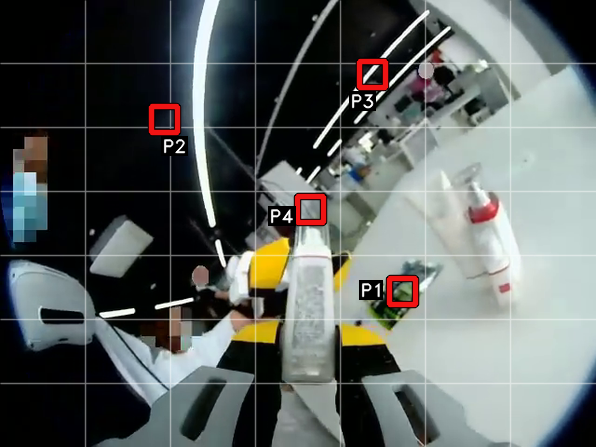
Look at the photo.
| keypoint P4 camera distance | 13.1 feet |
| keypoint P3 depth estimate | 9.7 feet |
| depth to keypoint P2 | 4.6 feet |
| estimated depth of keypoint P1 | 1.2 feet |
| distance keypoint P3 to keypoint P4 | 10.6 feet |
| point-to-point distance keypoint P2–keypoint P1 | 7.9 feet |
